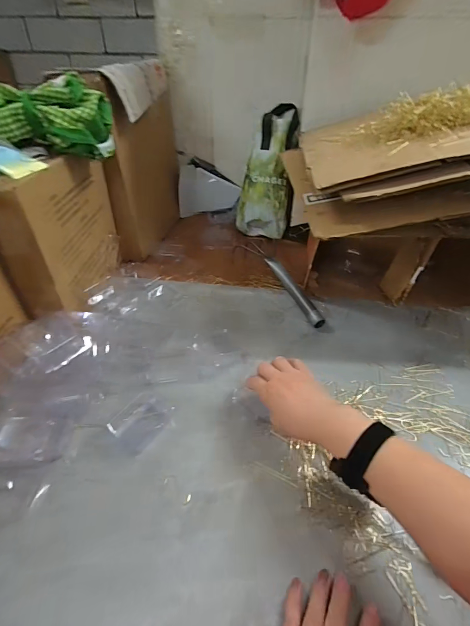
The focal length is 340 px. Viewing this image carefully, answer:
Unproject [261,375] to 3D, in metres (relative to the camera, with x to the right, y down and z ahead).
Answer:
(0.036, 0.084, 0.458)

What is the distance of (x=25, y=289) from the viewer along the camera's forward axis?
55.3cm

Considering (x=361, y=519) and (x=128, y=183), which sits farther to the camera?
(x=128, y=183)

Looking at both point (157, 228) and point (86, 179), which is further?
point (157, 228)

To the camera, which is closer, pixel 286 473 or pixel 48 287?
pixel 286 473

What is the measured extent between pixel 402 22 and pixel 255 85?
1.170 feet

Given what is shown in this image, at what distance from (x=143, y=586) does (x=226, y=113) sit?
1021mm

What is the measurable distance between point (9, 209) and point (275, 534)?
536mm

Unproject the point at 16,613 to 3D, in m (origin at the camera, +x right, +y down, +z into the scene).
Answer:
(-0.214, 0.294, 0.332)

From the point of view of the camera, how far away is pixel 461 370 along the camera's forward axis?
0.580 m

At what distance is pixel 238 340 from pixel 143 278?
308mm

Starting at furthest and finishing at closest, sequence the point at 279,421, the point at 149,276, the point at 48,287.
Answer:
1. the point at 149,276
2. the point at 48,287
3. the point at 279,421

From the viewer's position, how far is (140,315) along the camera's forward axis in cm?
65.8

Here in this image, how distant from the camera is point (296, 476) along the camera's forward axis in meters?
0.431

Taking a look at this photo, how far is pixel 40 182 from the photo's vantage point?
1.622ft

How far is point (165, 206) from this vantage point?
94.8 centimetres

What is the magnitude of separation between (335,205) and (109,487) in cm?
52.1

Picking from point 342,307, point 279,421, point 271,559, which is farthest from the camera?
point 342,307

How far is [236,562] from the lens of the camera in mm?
363

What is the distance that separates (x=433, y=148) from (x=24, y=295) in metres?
0.669

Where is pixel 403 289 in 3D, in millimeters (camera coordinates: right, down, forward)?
(341, -47, 687)

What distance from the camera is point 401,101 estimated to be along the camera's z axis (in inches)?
21.87

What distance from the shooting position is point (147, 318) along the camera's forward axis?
25.83 inches
